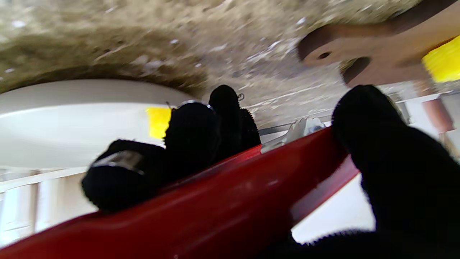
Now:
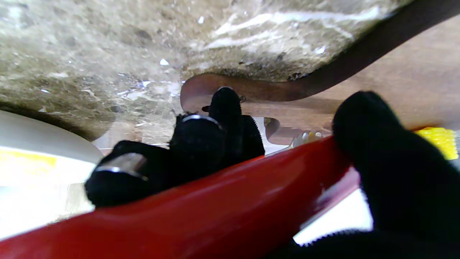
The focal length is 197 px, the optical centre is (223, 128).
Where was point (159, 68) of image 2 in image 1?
[294, 27]
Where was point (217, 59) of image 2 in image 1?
[343, 9]
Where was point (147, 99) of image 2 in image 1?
[265, 60]
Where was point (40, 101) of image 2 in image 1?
[186, 76]
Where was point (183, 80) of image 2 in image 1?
[304, 35]
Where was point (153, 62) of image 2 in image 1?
[294, 22]
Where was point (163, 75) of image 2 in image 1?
[292, 33]
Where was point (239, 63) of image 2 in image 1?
[356, 10]
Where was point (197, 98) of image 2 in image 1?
[321, 46]
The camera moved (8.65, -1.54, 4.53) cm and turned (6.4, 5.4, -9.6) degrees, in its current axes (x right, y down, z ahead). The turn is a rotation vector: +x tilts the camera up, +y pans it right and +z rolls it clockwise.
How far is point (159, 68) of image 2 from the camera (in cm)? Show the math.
Match in image 1: (294, 27)
Lens distortion: small
Without the rotation = (294, 27) rotated by (-6.4, -5.4, 9.6) degrees = (284, 66)
Disparity in x = 284 - 159 = 125 px
Pixels from centre = 284 - 223 = 61 px
Depth = (focal length * move right - pixels from centre * move ahead) / disparity = (197 * 8.65 - 61 * 4.53) / 125 = (1704.05 - 276.33) / 125 = 1427.72 / 125 = 11.4 cm
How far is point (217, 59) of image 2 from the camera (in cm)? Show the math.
Match in image 1: (343, 9)
Lens distortion: small
Without the rotation = (343, 9) rotated by (-6.4, -5.4, 9.6) degrees = (328, 60)
Disparity in x = 328 - 217 = 111 px
Pixels from centre = 328 - 223 = 105 px
Depth = (focal length * move right - pixels from centre * move ahead) / disparity = (197 * 8.65 - 105 * 4.53) / 111 = (1704.05 - 475.65) / 111 = 1228.4 / 111 = 11.1 cm
